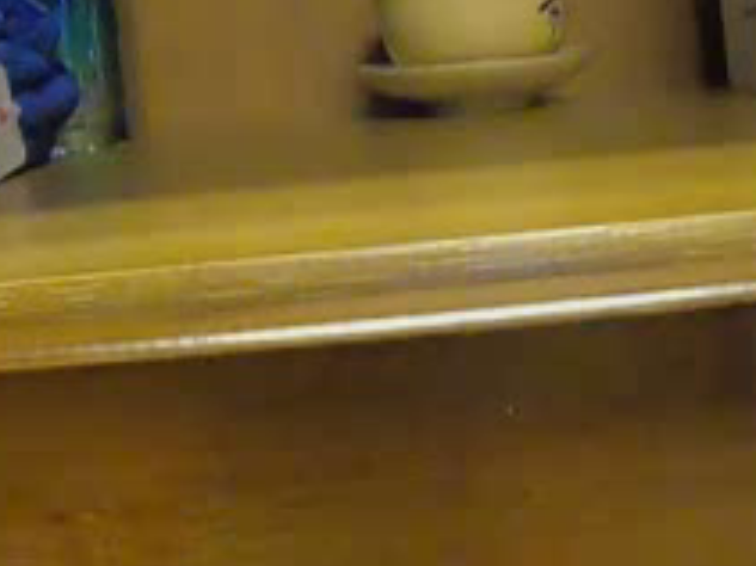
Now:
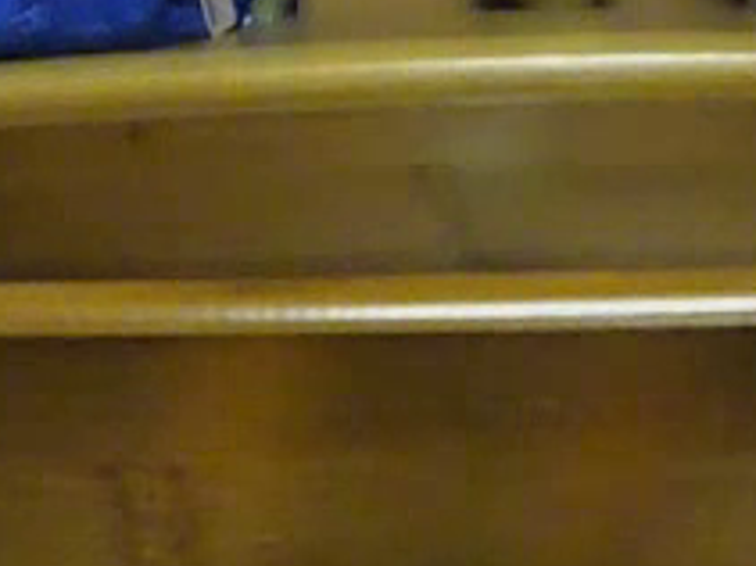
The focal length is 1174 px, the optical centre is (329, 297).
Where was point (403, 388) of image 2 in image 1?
moved
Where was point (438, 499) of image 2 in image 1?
moved
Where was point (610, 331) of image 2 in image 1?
moved
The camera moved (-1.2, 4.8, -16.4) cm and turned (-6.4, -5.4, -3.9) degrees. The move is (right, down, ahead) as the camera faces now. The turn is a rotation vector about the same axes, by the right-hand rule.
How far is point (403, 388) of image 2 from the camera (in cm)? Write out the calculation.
Same point in image 1: it moved, so can't triangulate
Estimated depth ≈ 13.6 cm
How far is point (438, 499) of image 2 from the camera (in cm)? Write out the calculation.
Same point in image 1: it moved, so can't triangulate
Estimated depth ≈ 14.1 cm
